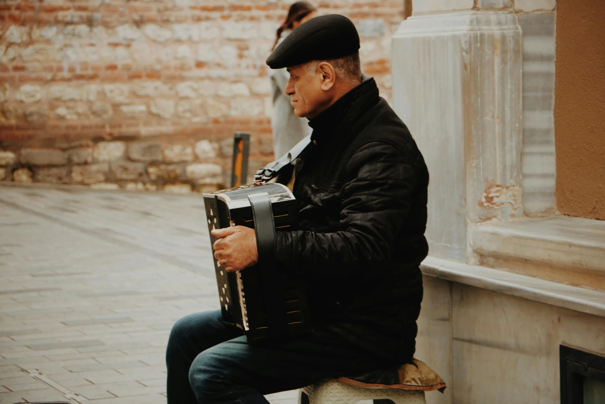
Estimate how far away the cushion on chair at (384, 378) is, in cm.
507.8
